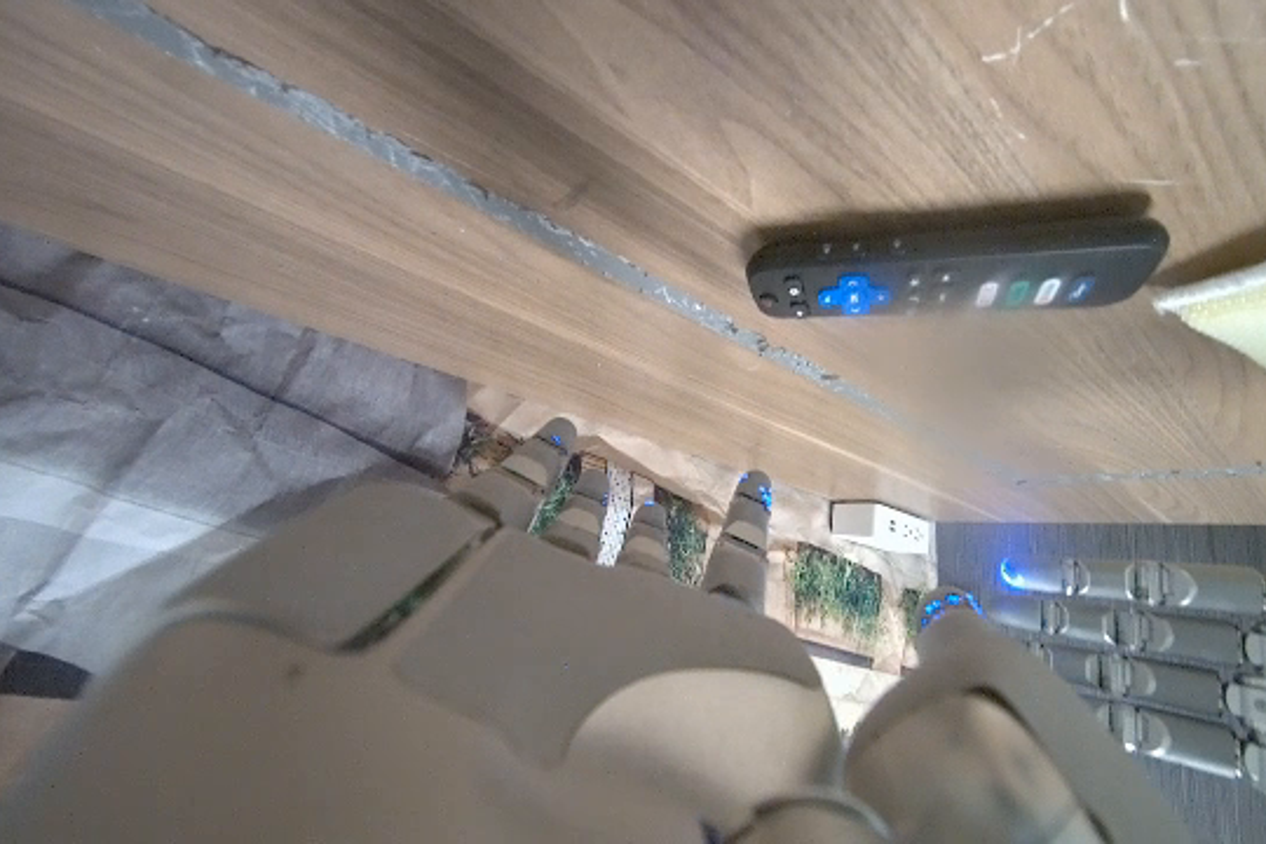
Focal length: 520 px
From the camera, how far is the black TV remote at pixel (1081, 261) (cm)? 17 centimetres
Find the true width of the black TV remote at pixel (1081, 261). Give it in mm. 30 millimetres
